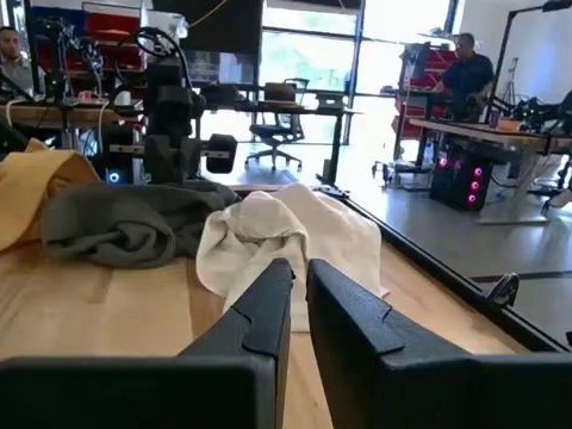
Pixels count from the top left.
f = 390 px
> So how far away from us is pixel x=546, y=38 in this picture?
A. 3.7 m B. 8.1 m
A.
> Has pixel x=539, y=49 got more than 3 m of space between it and the camera?
A. No B. Yes
B.
> Has pixel x=316, y=44 got more than 3 m of space between it and the camera?
A. Yes B. No
A.
> Give the depth of pixel x=567, y=272 relative to the camera.
A. 2.6 m B. 1.4 m
A.
